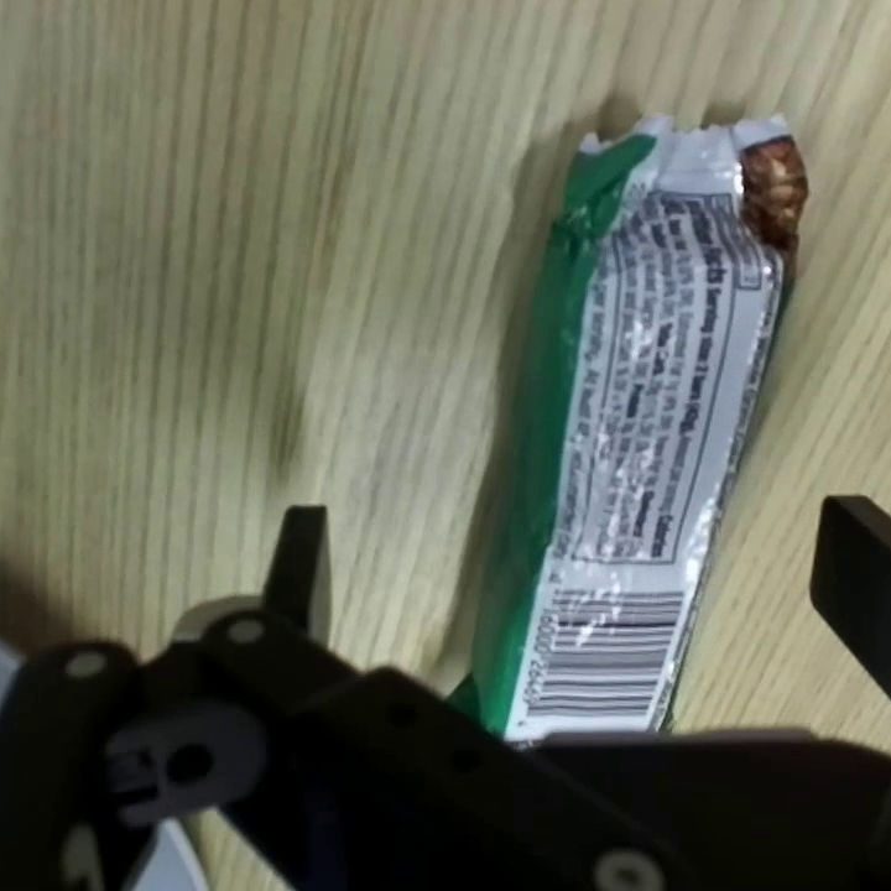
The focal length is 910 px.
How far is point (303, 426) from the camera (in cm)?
18.3
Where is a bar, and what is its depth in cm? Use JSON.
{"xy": [655, 396], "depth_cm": 15.6}
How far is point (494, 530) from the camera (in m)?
0.19
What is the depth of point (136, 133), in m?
0.16
